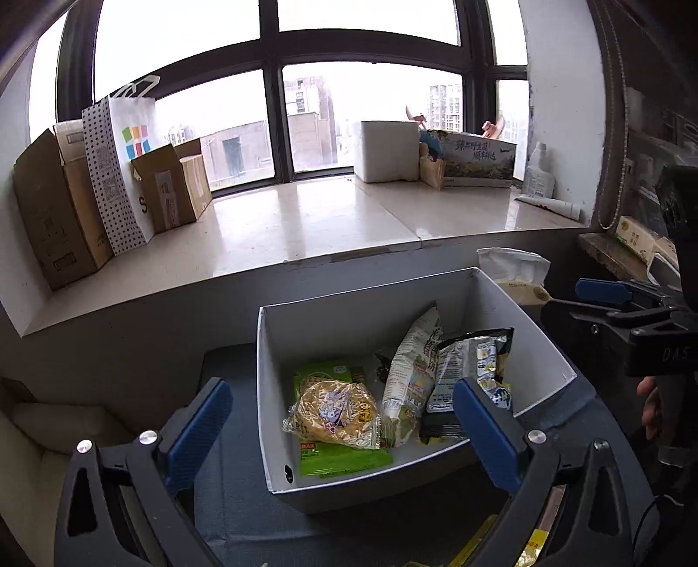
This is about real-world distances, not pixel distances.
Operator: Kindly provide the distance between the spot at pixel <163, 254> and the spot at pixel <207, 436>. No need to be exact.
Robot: The distance is about 19 inches.
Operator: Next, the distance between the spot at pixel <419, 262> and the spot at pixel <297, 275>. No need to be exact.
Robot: That's roughly 7 inches.
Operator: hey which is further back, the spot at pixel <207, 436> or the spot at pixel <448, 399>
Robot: The spot at pixel <448, 399>.
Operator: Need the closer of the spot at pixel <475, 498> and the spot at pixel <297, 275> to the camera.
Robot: It looks like the spot at pixel <475, 498> is nearer.
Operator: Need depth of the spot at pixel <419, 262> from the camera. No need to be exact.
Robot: Depth: 16 inches.
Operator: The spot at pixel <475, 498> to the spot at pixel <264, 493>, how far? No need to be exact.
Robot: About 9 inches apart.
